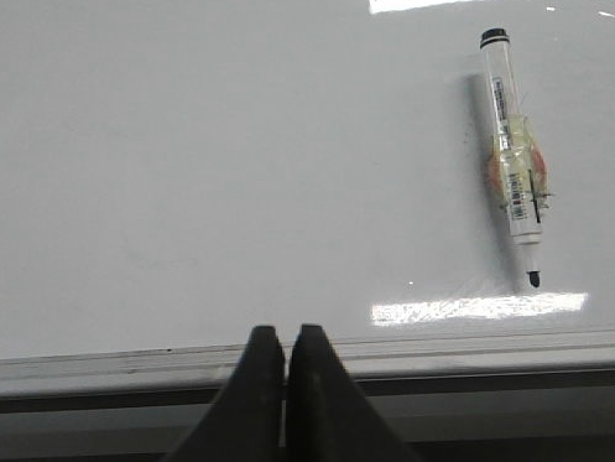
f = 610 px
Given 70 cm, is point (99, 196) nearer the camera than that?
yes
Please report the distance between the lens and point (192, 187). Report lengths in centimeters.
Somewhere near 34.6 cm.
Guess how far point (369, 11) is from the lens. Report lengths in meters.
About 0.367 m.
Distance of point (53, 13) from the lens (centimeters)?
Estimated at 38.0 cm.
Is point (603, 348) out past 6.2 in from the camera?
yes
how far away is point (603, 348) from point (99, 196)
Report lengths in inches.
Best guess: 11.0 in.
